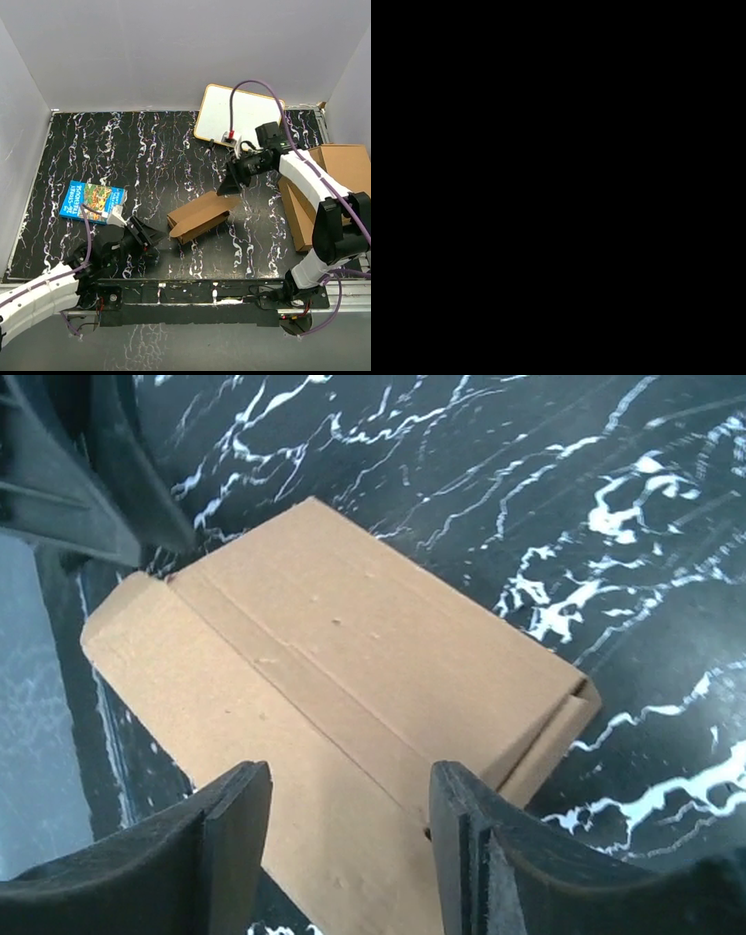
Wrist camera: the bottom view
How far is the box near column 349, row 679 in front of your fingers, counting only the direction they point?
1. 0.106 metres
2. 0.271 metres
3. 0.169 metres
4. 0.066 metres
4
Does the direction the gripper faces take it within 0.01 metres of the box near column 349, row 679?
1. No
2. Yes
1
